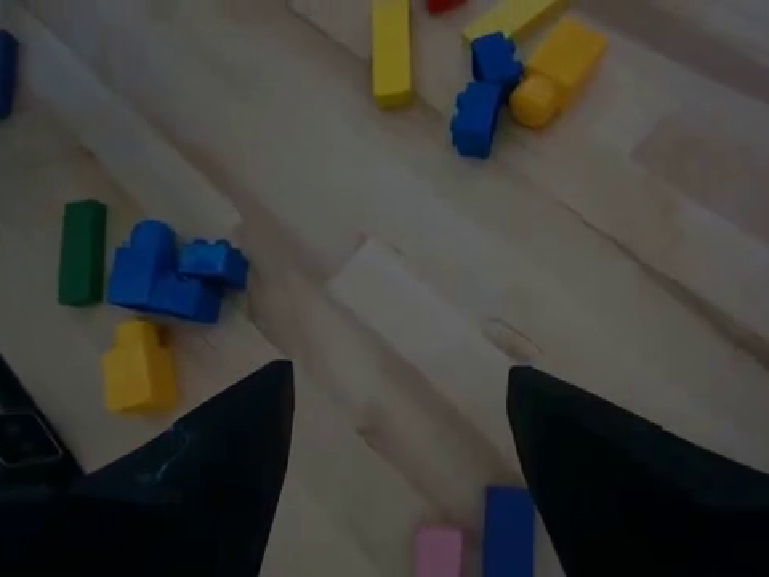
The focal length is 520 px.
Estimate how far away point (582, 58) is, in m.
0.298
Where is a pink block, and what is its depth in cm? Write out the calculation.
Position in the image: (441, 550)
Edges: (415, 551), (463, 551)
Size in the image = 463 − 415 = 48 px
Real size ≈ 2.5 cm
Depth = focal length × real size / size in the image = 520 × 2.5 / 48 = 27.1 cm
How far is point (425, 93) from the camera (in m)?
0.349
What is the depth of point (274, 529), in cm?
30.7
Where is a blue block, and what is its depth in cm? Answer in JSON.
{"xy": [508, 534], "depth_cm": 26.7}
